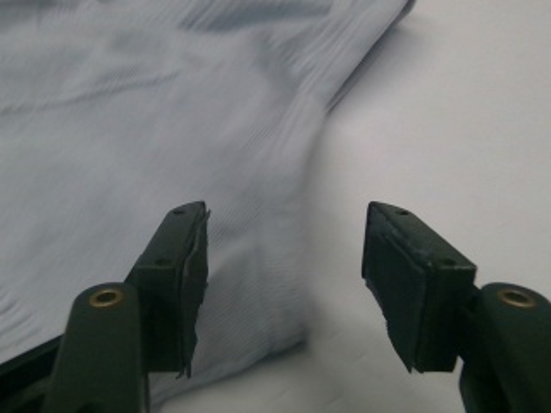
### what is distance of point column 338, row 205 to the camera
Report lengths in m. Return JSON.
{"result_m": 0.149}

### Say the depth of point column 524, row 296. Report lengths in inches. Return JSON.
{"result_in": 2.7}

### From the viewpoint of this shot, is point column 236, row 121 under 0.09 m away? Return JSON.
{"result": false}

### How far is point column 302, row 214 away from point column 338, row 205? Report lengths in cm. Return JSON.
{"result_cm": 1.6}

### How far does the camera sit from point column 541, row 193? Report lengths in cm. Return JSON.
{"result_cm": 15.5}

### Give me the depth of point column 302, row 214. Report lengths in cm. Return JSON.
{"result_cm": 14.3}

